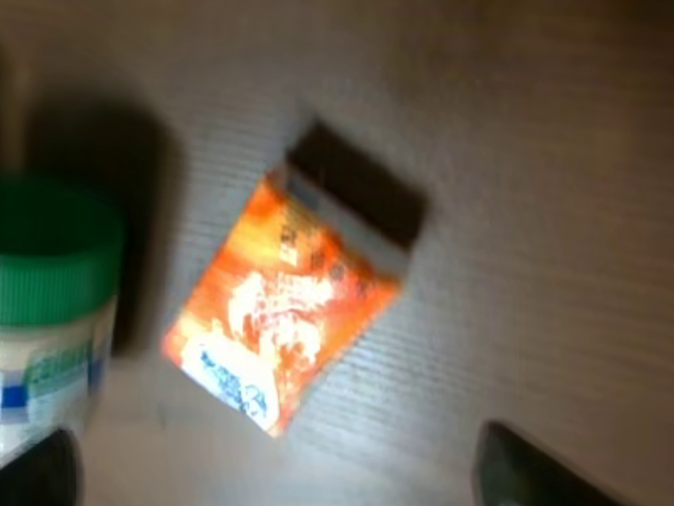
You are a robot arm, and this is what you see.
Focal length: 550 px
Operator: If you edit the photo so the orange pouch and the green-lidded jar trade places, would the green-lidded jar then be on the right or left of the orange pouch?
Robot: right
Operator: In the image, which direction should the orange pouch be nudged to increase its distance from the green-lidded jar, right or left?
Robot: right
